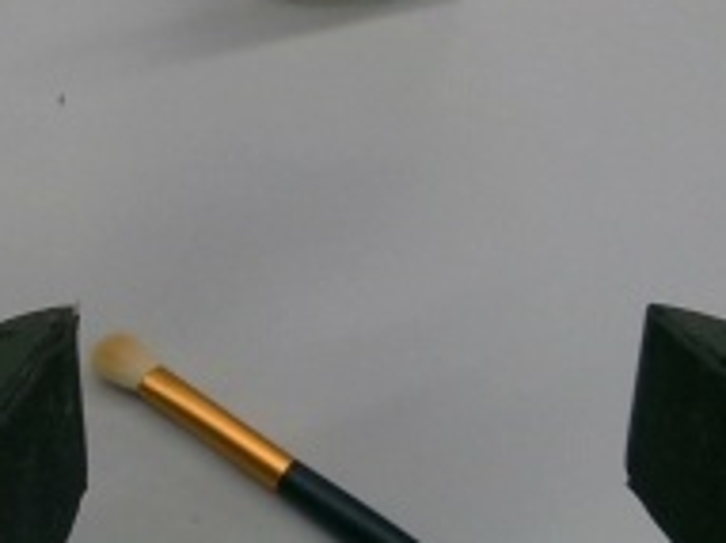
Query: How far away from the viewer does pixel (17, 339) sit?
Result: about 87 mm
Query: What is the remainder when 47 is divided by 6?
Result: The remainder when 47 is divided by 6 is 5.
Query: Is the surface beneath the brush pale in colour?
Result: Yes, it is pale.
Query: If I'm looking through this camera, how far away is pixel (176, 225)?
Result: about 201 mm
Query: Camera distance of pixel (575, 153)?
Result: about 231 mm
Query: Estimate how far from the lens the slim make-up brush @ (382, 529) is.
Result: about 156 mm
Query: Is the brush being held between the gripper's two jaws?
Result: No, the brush is lying on the surface and is not being held.
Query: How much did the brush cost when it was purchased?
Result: The purchase price of the brush cannot be determined from the photo.
